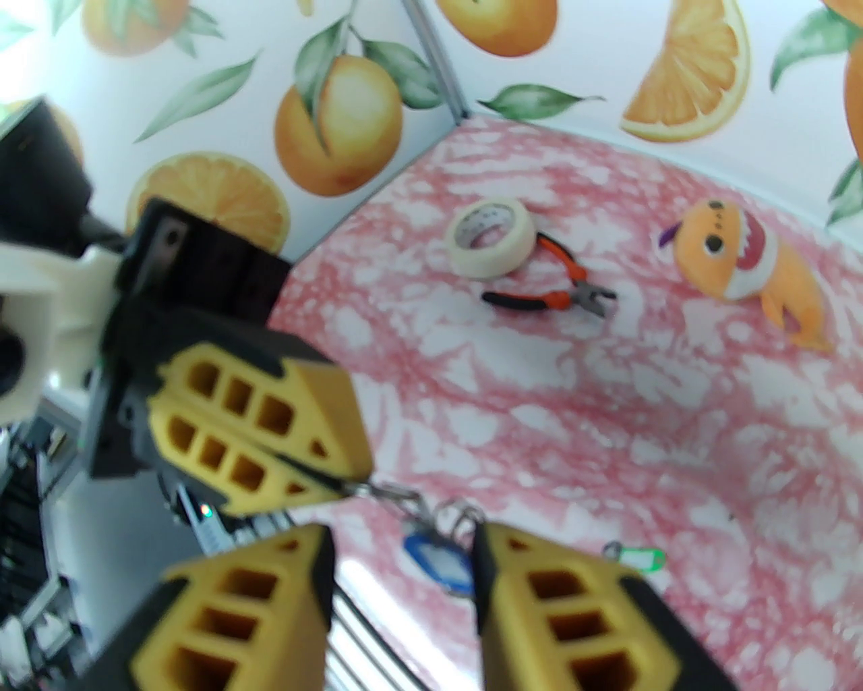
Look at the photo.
Would pushing the plush toy away from the tape roll send it rightward in this image?
Answer: Yes
Suppose a detector swapped the horizontal pixel positions of the tape roll and the plush toy, with x growing rightward. Would the x-value it gives the plush toy be too large or too small?
Answer: Too small
Advising a photographer using on-camera flash on two matching objects: which risks being overexposed, the plush toy or the tape roll?
Answer: The plush toy
